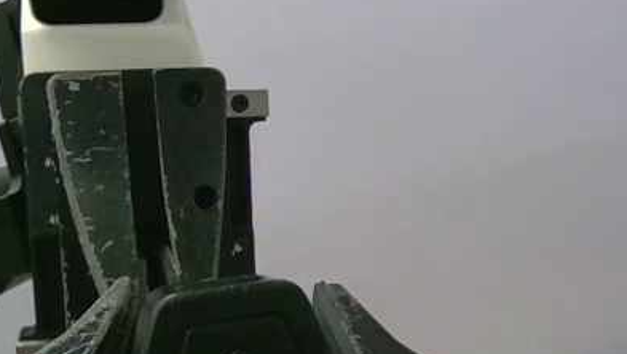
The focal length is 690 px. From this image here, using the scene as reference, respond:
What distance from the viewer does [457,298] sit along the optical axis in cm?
77.3

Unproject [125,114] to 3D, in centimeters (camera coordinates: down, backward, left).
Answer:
(-1.8, -19.8, 5.5)

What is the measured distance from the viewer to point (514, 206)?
77.5 centimetres

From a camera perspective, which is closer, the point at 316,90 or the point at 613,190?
the point at 316,90

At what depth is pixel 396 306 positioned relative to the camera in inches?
29.94

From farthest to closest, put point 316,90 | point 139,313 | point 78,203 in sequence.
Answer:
point 316,90 > point 78,203 > point 139,313

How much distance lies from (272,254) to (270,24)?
236 millimetres

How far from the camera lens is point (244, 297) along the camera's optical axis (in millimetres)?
100

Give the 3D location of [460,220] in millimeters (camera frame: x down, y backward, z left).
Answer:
(48, -765, -158)

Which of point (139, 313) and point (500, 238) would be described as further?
point (500, 238)

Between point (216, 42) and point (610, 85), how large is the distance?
0.431 meters

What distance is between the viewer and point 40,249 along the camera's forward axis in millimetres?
201

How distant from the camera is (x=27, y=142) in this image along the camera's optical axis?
7.80 inches

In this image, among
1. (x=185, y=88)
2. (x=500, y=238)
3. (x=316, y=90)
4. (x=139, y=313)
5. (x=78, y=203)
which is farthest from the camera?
(x=500, y=238)

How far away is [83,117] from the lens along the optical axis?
0.190m

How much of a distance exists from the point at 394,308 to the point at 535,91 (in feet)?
0.914

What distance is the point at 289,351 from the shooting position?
0.325 feet

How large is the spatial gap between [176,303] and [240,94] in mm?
131

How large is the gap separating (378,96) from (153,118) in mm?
549

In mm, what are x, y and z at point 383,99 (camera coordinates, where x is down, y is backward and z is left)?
(-80, -734, -72)

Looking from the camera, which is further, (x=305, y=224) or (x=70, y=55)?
(x=305, y=224)

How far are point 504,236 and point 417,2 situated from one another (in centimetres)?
27.1

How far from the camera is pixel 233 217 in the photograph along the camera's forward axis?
0.678 feet
